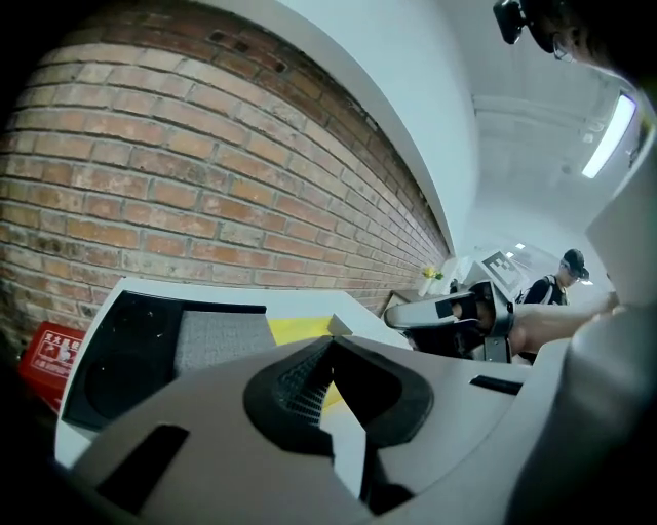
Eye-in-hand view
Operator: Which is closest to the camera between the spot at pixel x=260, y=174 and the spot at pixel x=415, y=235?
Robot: The spot at pixel x=260, y=174.
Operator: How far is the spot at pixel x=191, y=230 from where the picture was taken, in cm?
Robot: 29.0 cm.
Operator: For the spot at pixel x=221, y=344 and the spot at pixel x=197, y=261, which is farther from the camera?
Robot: The spot at pixel x=197, y=261.
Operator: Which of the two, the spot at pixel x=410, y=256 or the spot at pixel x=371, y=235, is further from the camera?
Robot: The spot at pixel x=410, y=256.
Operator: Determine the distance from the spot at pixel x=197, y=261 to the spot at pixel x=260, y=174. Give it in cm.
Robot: 27.1 cm.
